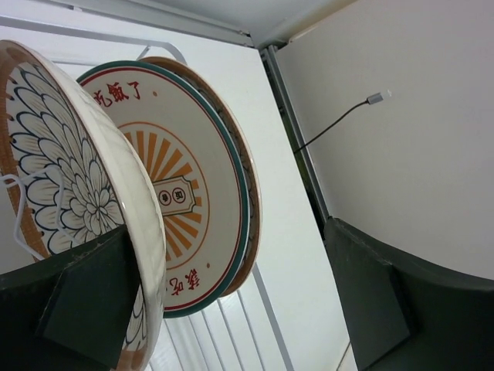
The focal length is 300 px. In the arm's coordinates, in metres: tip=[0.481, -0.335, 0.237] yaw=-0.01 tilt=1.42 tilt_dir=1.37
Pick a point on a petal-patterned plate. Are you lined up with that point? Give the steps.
Petal-patterned plate: pixel (189, 75)
Going straight down, the gripper lands at: (61, 275)
Offset right in the image ~ -0.018 m (as if seen from straight overhead; perspective puts the point's pixel right of the landing spot)
Offset up in the image ~ 0.102 m
Image right, in the arm's axes = (cos(yaw), sin(yaw)) = (cos(-0.01), sin(-0.01)) = (1.000, -0.010)
Image up, in the arm's axes = (-sin(yaw), cos(yaw)) = (0.010, 1.000)
Move = offset right * image right + offset up * image up = -0.018 * (1.000, -0.010) + 0.102 * (0.010, 1.000) = (-0.017, 0.102) m
New position = tip + move = (0.481, -0.335) + (-0.017, 0.102) = (0.464, -0.233) m
Length of the move = sqrt((-0.017)**2 + 0.102**2) = 0.103 m
Lined up (within 0.02 m)? 0.103 >= 0.02, so no
